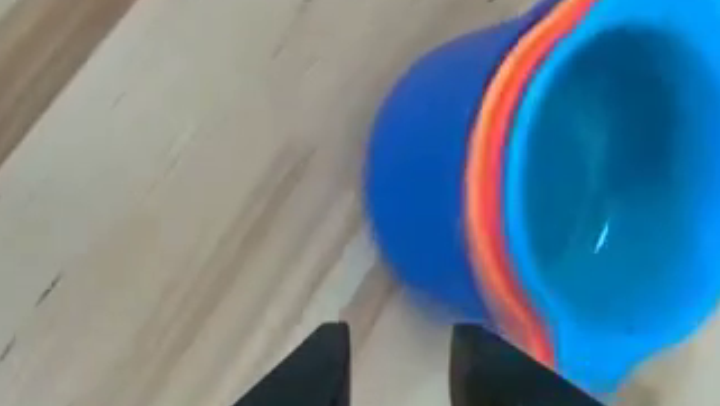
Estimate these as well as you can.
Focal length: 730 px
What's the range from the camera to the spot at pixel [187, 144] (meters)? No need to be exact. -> 0.17
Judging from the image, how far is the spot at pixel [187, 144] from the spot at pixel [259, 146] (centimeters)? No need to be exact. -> 2
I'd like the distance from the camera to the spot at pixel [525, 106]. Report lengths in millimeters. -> 141
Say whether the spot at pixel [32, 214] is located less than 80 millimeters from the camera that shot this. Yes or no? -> no
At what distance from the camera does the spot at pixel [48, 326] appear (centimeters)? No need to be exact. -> 16
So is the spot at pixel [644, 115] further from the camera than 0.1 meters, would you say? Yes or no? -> yes
